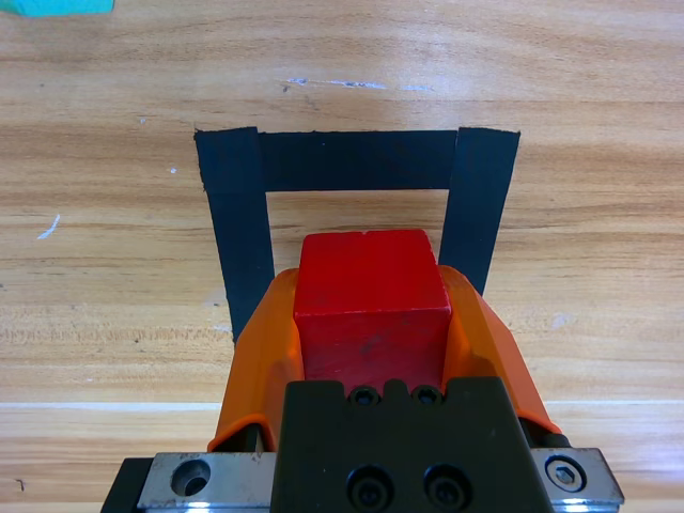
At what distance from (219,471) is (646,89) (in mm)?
152

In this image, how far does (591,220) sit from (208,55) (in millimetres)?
138

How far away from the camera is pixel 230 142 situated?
5.25 inches

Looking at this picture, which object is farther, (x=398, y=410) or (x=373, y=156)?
(x=373, y=156)

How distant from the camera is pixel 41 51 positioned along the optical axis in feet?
0.389

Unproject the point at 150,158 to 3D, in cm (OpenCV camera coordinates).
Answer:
(-6.2, -3.3, 13.6)

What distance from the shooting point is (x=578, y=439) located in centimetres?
21.9

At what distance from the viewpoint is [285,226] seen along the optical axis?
0.149m

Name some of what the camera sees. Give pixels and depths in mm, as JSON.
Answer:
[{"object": "red cube", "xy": [371, 305], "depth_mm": 110}]

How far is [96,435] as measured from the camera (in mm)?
215

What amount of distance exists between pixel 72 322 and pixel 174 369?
46 mm

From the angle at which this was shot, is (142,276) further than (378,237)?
Yes

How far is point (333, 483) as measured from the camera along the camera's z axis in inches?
2.40

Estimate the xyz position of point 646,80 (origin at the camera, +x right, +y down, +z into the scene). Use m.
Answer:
(0.091, -0.053, 0.123)

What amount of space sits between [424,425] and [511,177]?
0.325 feet

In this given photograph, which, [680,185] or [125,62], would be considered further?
[680,185]

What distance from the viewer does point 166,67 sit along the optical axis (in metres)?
0.121

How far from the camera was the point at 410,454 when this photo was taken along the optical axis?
0.065 meters
